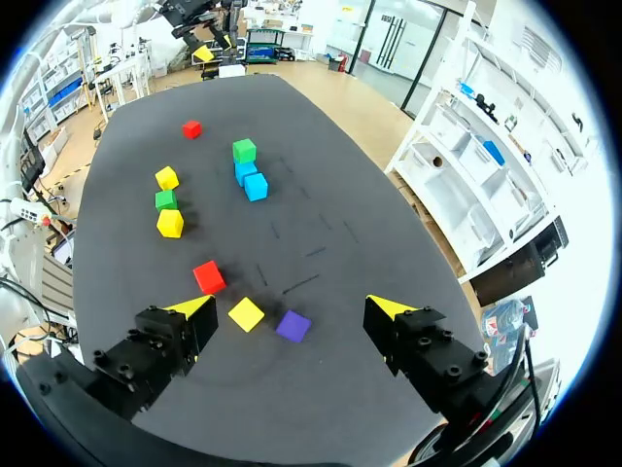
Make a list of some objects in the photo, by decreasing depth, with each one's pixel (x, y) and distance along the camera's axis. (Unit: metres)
- white storage bin: [428, 162]; 1.207 m
- white storage bin: [451, 129]; 0.942 m
- red cube: [191, 129]; 0.370 m
- blue cube: [242, 170]; 0.324 m
- blue cube: [256, 186]; 0.312 m
- green cube: [244, 151]; 0.310 m
- yellow cube: [166, 178]; 0.288 m
- green cube: [164, 199]; 0.267 m
- yellow cube: [170, 223]; 0.249 m
- red cube: [210, 280]; 0.224 m
- purple cube: [293, 326]; 0.214 m
- yellow cube: [246, 314]; 0.212 m

